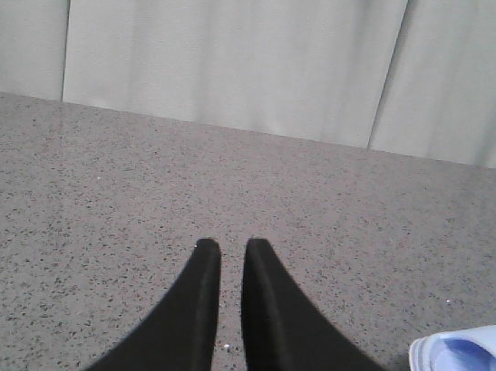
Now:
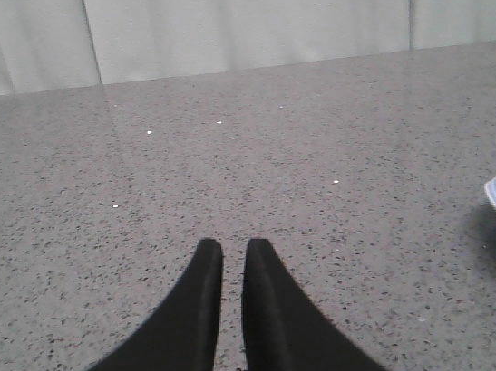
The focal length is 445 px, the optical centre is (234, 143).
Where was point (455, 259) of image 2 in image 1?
out of view
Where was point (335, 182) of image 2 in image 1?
hidden
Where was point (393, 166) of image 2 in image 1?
[328, 284]
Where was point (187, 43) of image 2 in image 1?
[160, 85]
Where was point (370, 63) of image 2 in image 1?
[328, 153]
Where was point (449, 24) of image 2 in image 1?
[407, 135]
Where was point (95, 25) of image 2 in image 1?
[72, 42]
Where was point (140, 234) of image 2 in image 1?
[59, 309]
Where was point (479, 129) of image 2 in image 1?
[412, 262]
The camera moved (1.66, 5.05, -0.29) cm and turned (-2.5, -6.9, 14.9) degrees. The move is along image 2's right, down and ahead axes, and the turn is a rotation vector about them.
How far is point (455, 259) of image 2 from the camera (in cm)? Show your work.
Match in image 1: out of view, so can't triangulate
Depth ≈ 24.7 cm
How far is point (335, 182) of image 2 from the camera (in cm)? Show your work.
Match in image 1: hidden, so can't triangulate
Depth ≈ 33.2 cm
